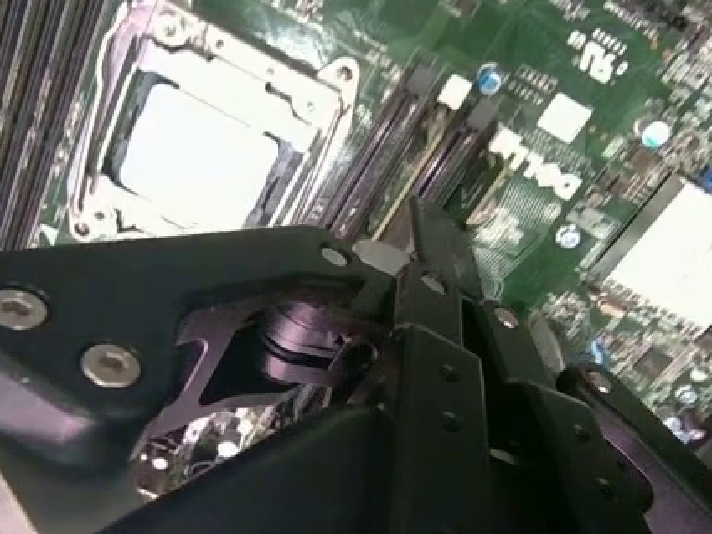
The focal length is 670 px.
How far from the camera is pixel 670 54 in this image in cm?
19.4

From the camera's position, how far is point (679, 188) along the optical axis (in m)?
0.207

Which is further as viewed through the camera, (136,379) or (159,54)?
(159,54)

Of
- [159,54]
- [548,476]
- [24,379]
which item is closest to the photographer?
[24,379]

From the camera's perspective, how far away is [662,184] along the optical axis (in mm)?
213

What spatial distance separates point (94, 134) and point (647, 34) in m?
0.174

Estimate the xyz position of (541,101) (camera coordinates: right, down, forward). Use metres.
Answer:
(0.058, -0.051, 0.204)

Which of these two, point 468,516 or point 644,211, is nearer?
point 468,516

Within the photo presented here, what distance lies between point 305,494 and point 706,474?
74 mm

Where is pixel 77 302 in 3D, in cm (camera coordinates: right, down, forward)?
(-3.3, 0.4, 8.0)

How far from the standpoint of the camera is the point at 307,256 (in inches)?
4.64

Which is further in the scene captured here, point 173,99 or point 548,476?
point 173,99

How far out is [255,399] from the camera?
10.9 cm

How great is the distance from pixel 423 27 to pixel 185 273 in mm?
131

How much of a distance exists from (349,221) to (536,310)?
77 mm

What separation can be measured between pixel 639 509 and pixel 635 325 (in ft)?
0.563

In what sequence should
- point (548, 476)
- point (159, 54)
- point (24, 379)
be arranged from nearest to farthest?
point (24, 379), point (548, 476), point (159, 54)

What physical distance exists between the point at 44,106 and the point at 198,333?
15.4 centimetres

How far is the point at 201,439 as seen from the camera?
286 mm

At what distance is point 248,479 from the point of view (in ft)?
0.236

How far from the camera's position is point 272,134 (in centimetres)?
21.0

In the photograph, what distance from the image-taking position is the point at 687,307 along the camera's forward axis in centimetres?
22.5

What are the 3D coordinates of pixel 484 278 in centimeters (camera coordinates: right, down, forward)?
(4.6, 0.4, 23.7)
